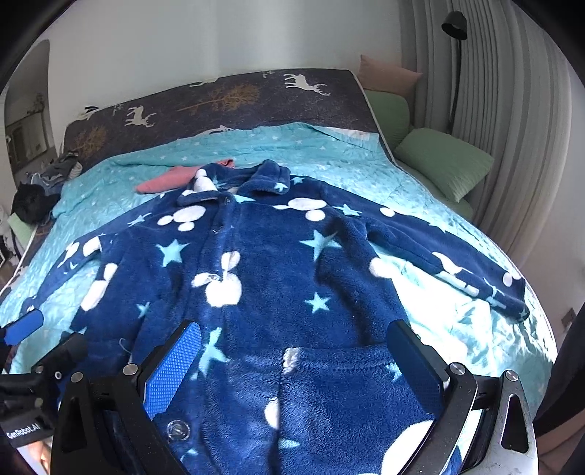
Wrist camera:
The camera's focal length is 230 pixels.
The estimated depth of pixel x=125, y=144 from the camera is 84 centimeters.
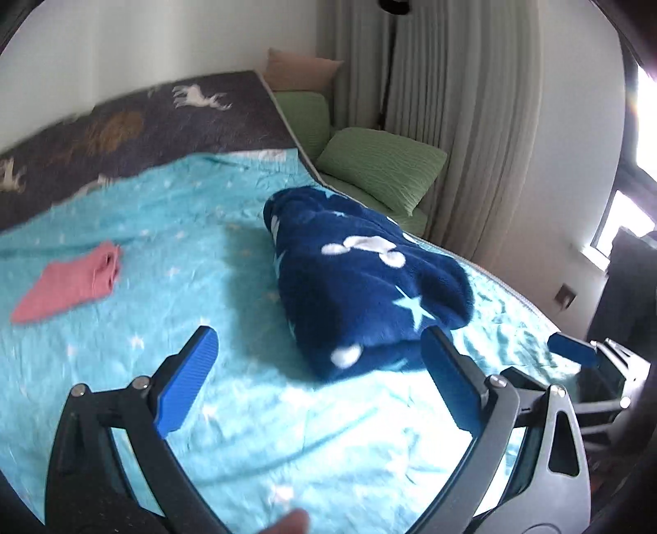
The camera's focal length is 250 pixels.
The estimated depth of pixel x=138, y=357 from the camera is 21 centimeters.
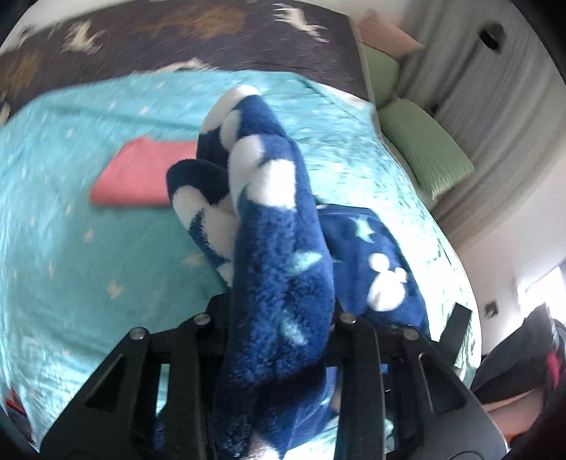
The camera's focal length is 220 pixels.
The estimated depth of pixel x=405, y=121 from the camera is 84 centimeters.
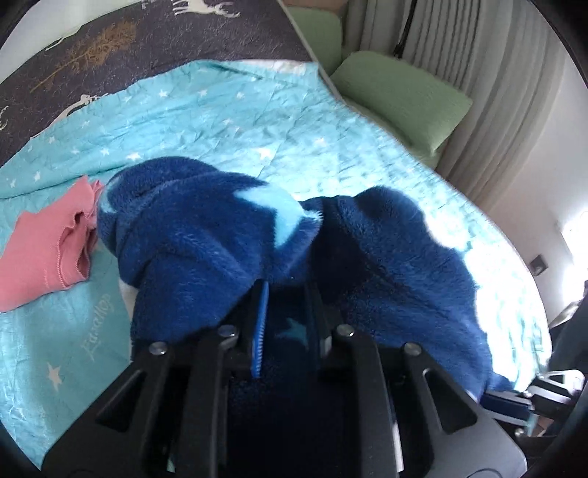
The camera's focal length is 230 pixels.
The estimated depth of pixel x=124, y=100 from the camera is 36 centimeters.
